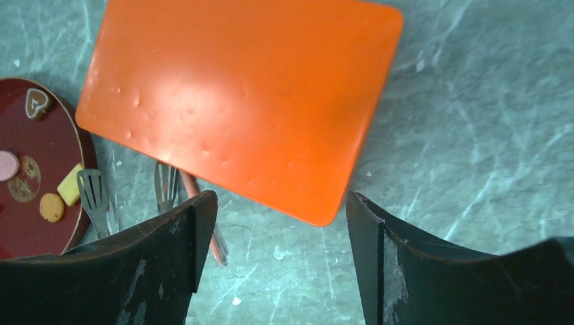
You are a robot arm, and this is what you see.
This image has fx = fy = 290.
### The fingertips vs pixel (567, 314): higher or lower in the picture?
Higher.

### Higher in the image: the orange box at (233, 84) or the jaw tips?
The orange box at (233, 84).

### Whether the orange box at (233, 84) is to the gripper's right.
No.

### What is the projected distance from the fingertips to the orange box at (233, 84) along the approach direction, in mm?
Around 158 millimetres.

